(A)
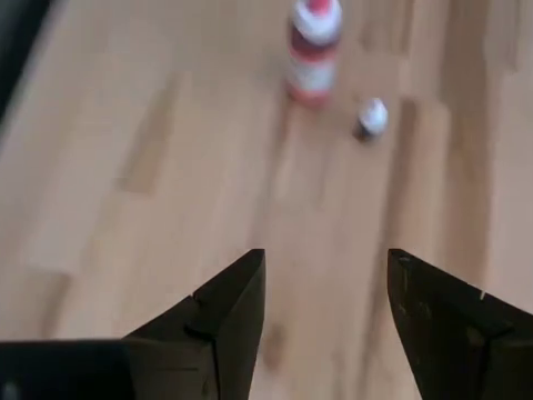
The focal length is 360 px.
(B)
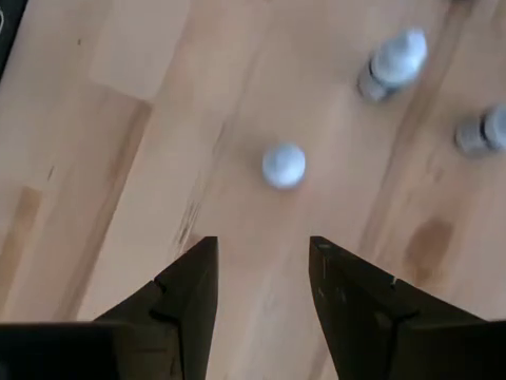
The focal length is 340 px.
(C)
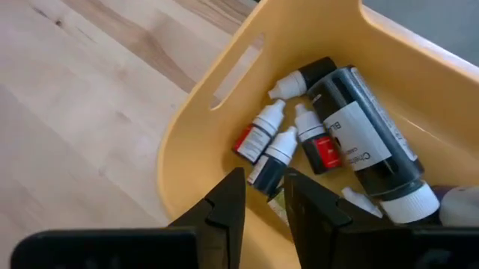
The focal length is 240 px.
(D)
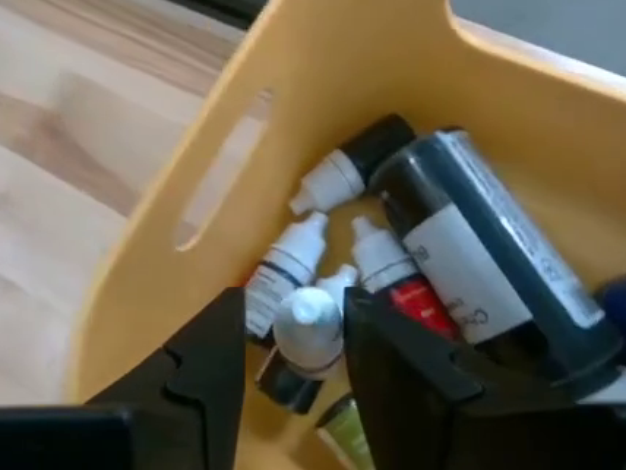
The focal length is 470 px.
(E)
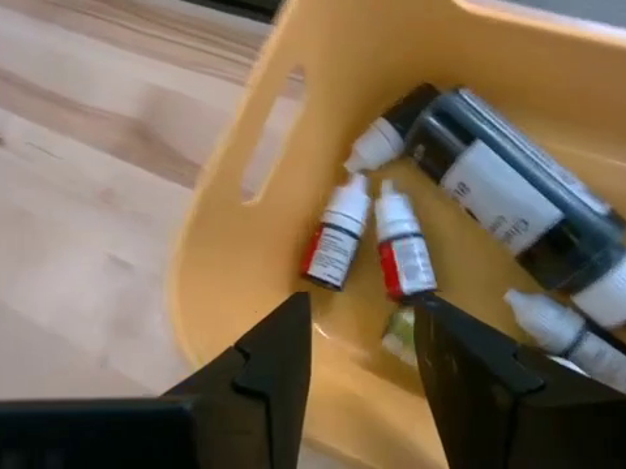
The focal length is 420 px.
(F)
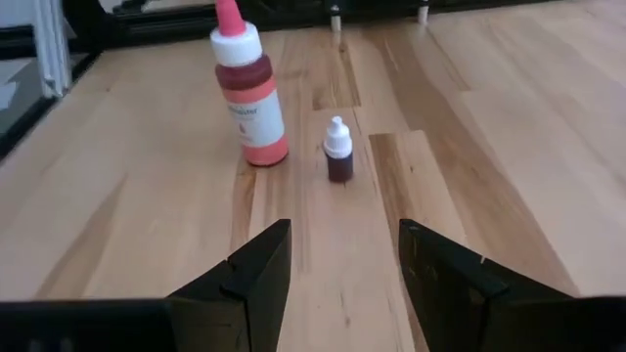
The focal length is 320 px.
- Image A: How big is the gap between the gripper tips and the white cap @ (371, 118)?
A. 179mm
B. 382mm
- A
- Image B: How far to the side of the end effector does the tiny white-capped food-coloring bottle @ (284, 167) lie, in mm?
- 8mm right.
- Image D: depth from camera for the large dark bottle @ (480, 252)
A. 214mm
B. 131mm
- B
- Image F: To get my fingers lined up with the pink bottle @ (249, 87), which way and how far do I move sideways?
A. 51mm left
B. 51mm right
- A
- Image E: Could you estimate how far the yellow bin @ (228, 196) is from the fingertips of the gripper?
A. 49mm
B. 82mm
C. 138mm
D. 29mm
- A
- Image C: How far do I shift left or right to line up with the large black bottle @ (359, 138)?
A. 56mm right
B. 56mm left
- A
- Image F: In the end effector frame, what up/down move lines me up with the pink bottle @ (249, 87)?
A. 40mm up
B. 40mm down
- A
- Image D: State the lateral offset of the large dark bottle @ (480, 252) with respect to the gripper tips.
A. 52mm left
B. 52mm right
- B
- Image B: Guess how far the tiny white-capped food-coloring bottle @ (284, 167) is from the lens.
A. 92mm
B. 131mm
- B
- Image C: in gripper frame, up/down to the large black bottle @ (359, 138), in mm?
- 6mm up.
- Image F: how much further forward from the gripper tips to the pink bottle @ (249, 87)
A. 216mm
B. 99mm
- B
